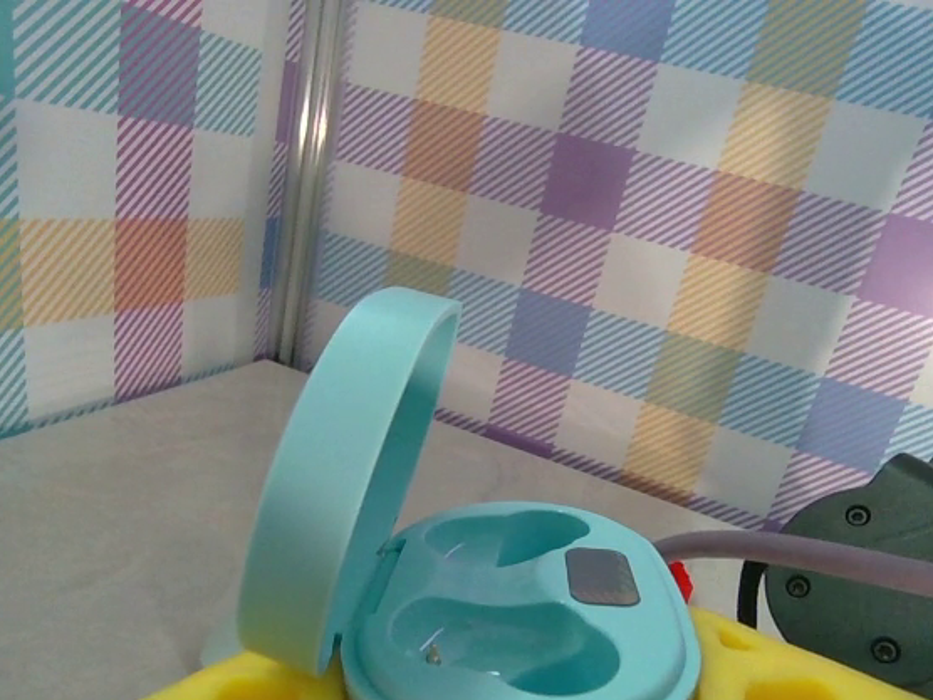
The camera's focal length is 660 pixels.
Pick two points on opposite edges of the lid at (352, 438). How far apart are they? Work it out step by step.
Actual span: about 4.2 cm
Edge pixels: (274, 659), (406, 289)
Span in pixels = sqrt((406 - 274)^2 + (659 - 289)^2) = 393 px
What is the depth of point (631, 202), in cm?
72.2
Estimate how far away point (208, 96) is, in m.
0.65
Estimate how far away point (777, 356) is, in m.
0.72
